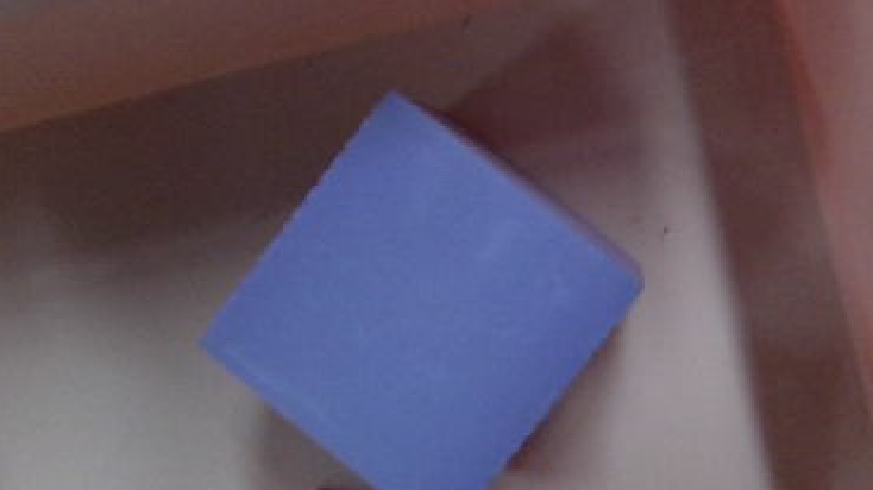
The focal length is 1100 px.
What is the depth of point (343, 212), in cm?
20.9
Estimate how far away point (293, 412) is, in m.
0.210
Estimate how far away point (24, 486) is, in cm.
27.5
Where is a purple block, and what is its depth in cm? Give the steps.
Pixel: (431, 300)
Edges: (318, 442), (523, 182)
Span in pixels = √((523 − 318)² + (442 − 182)²) = 331 px
Real span ≈ 6.3 cm
Distance = focal length × real span ÷ span in pixels = 1100 × 6.3 ÷ 331 = 20.9 cm
